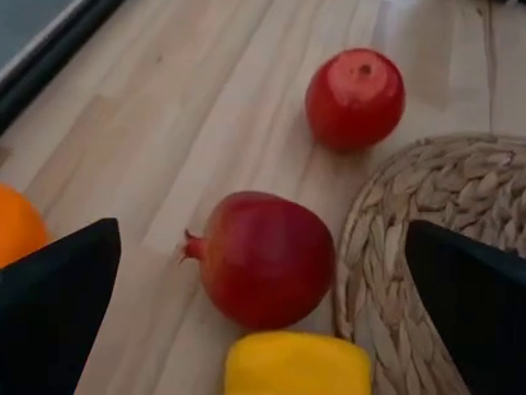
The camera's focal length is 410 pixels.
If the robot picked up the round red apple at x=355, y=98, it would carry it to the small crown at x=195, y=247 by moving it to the left in the frame.
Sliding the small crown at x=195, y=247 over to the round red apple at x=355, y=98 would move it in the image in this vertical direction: up.
